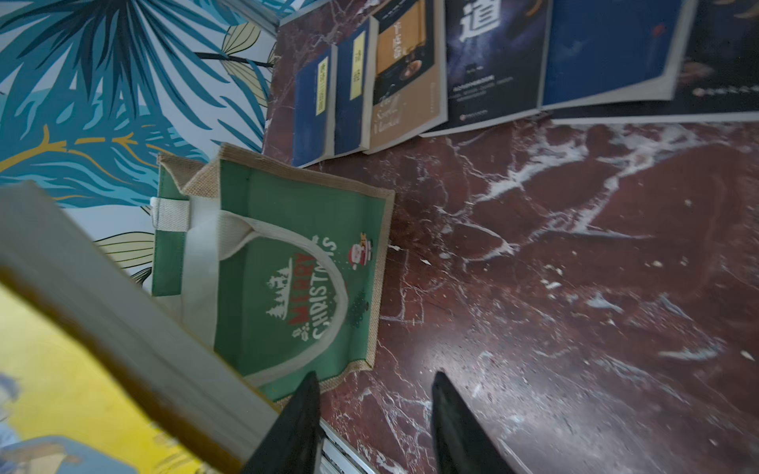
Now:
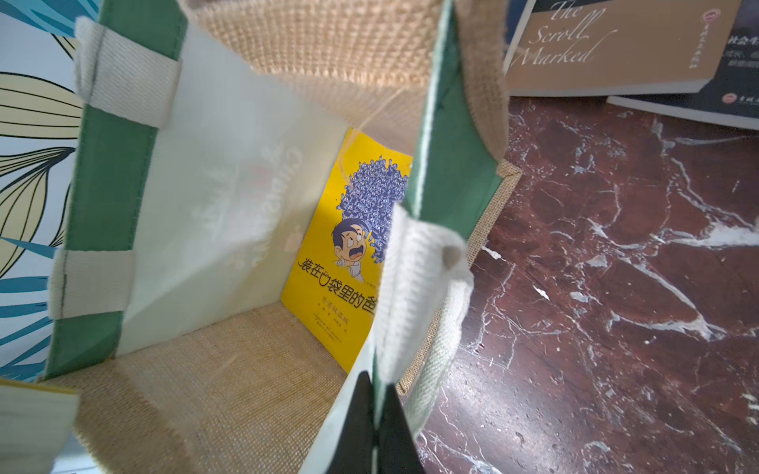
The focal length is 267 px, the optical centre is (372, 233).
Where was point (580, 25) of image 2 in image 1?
[392, 105]
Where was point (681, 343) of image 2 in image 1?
[501, 262]
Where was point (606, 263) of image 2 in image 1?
[451, 228]
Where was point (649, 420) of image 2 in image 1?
[503, 322]
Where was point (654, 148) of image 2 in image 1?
[451, 153]
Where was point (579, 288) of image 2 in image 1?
[442, 250]
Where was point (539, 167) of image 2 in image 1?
[403, 185]
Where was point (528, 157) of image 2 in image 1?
[396, 182]
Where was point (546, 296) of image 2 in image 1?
[428, 263]
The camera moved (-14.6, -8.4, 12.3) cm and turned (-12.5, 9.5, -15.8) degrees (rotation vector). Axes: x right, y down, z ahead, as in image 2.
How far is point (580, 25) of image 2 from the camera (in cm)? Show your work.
Same point in image 1: (392, 105)
Lens distortion: small, but non-square pixels can throw off triangulation
Depth ≈ 21.9 cm
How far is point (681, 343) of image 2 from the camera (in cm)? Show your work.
Same point in image 1: (501, 262)
Lens distortion: small
Without the rotation = (501, 262) rotated by (12.5, -9.5, 15.8) degrees = (445, 230)
Parallax in x = 445 − 681 = -236 px
Pixels from centre = 445 − 372 = 73 px
Depth = (focal length × move right − pixels from centre × move ahead) ÷ parallax = (267 × (-14.6) − 73 × 12.3) ÷ (-236) = (-3898.2 − 897.9) ÷ (-236) = -4796.1 ÷ (-236) = 20.3 cm
